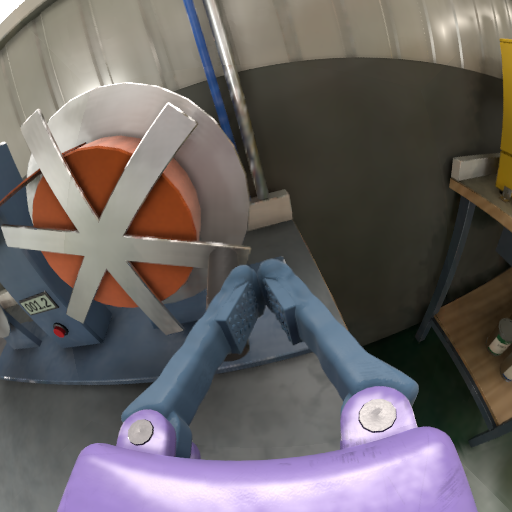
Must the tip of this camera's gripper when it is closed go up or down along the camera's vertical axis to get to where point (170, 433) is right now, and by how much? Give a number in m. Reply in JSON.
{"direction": "down", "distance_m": 0.035}

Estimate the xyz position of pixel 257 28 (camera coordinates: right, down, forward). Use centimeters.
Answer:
(0.3, -43.4, 32.3)

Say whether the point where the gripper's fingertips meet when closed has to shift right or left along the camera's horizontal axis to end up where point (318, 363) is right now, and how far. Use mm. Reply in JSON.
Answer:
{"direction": "right", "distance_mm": 69}

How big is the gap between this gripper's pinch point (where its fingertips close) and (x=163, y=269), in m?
0.102

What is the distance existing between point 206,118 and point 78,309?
22.4 cm

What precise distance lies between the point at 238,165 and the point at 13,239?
0.225 meters

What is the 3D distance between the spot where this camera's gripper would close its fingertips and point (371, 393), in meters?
0.091

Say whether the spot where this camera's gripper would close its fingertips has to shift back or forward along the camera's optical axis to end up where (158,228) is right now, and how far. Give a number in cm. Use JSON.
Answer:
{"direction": "forward", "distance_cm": 3.9}

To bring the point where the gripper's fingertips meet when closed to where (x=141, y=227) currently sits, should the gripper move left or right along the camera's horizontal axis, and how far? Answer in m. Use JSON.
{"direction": "left", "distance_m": 0.090}

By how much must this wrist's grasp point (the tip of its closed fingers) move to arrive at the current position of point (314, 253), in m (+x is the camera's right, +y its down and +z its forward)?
(0.158, -0.022, 0.524)

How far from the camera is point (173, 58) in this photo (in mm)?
340

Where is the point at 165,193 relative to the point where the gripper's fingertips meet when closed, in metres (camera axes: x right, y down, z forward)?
(-0.066, -0.059, 0.023)

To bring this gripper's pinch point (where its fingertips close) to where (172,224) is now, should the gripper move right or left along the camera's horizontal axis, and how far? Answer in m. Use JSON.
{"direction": "left", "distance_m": 0.065}

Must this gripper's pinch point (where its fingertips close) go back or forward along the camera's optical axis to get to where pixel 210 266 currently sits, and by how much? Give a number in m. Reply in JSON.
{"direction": "forward", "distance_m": 0.035}

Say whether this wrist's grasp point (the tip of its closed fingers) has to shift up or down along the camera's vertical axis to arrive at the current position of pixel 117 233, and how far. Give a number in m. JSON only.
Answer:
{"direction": "up", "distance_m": 0.032}

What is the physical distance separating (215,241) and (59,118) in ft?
0.648

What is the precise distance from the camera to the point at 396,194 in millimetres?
575

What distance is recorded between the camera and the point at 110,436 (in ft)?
0.713

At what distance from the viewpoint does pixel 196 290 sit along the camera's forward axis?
0.277 m

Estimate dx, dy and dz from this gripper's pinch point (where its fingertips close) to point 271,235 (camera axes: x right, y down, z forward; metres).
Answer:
(0.028, -0.056, 0.350)
